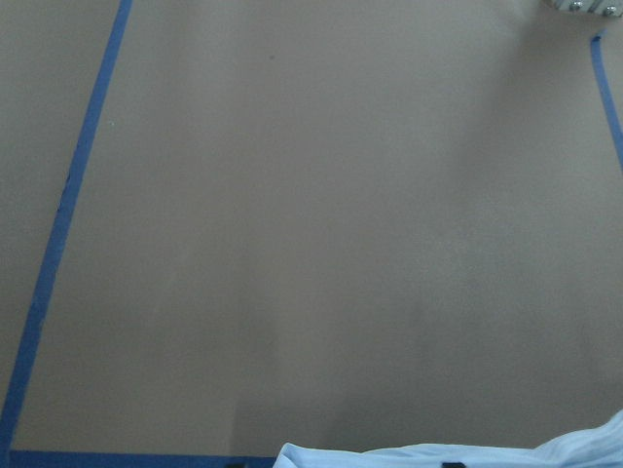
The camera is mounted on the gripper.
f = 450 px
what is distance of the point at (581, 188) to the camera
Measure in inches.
The camera is 13.1 in from the point at (581, 188).

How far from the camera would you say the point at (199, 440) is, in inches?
About 9.5 in.

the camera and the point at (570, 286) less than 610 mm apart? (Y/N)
Y

